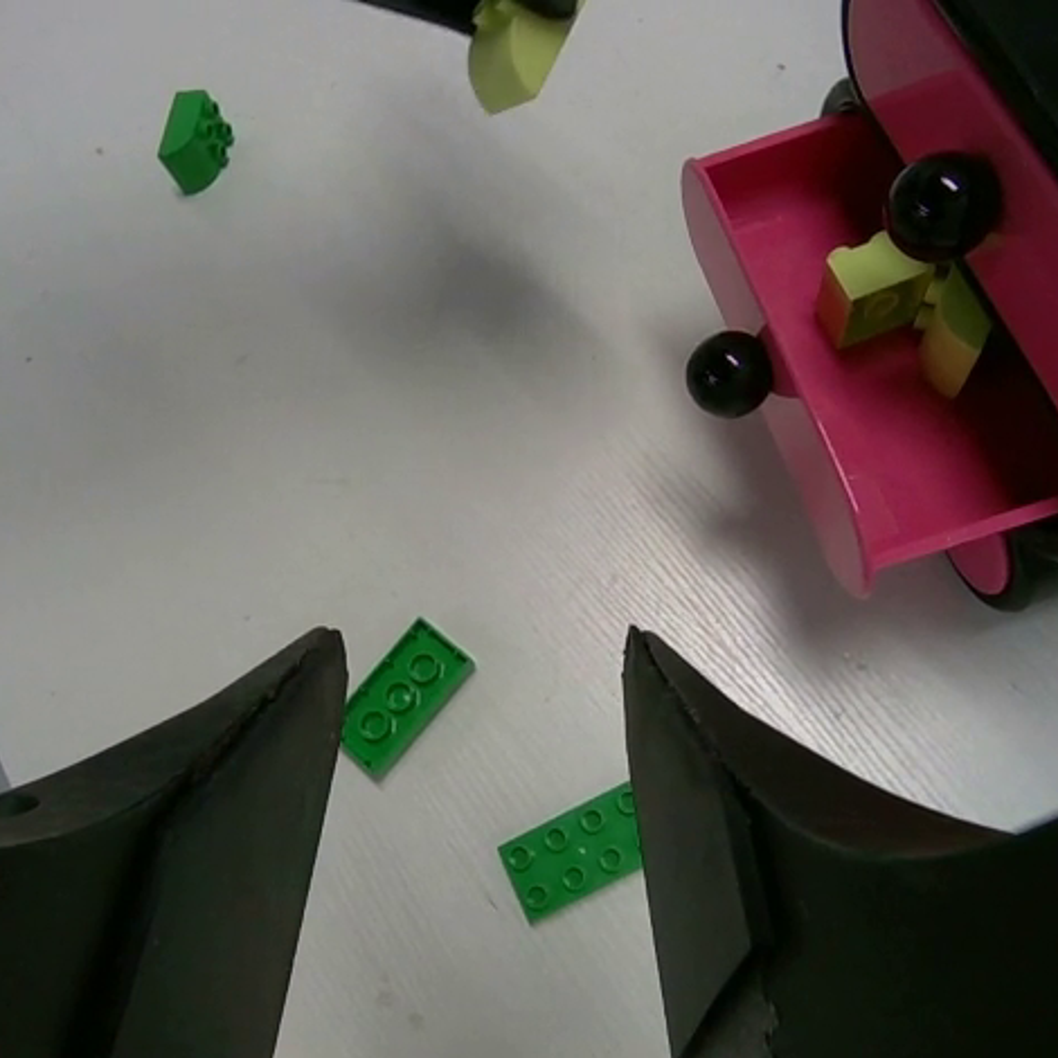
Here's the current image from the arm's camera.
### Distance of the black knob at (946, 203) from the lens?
Close to 0.245 meters.

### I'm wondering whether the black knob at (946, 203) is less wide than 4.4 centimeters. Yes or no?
yes

